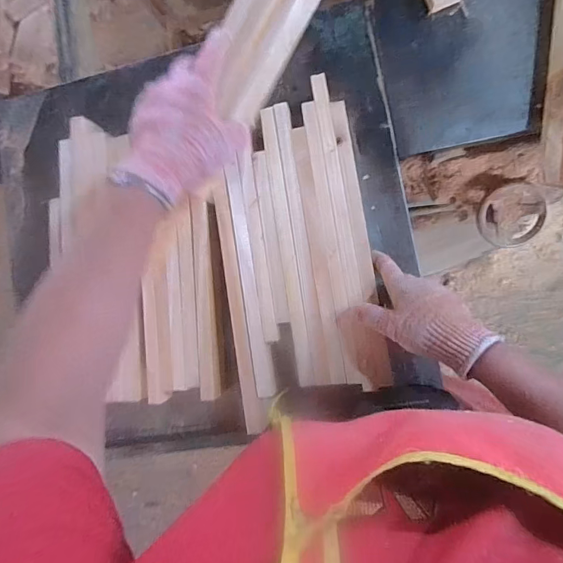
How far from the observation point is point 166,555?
21.9 centimetres

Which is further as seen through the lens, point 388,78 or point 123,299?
point 388,78

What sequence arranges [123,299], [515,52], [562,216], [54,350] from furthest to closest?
[562,216] > [515,52] > [123,299] > [54,350]

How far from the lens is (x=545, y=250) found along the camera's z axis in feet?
4.220

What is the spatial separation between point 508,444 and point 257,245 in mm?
351

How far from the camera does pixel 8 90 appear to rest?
1572 mm

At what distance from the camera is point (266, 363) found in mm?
512

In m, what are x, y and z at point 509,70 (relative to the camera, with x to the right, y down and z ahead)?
(0.309, -0.289, 0.500)

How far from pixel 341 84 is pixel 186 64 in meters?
0.265

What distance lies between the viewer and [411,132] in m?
0.525

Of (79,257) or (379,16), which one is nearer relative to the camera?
(79,257)

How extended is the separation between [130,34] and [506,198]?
65.97 inches

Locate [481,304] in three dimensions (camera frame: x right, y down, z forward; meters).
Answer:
(0.686, 0.071, 1.332)

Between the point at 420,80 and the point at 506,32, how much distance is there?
0.420ft

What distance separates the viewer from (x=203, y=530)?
231mm

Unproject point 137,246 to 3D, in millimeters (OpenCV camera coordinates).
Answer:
(-128, -33, 346)

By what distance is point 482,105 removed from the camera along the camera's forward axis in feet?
1.664

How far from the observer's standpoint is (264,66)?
1.317 ft

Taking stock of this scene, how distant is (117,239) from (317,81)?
0.340 metres

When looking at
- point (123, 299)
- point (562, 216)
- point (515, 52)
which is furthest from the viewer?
point (562, 216)

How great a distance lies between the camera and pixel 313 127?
1.624 feet

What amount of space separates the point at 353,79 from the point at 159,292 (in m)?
0.410

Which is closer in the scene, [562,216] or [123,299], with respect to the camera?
[123,299]
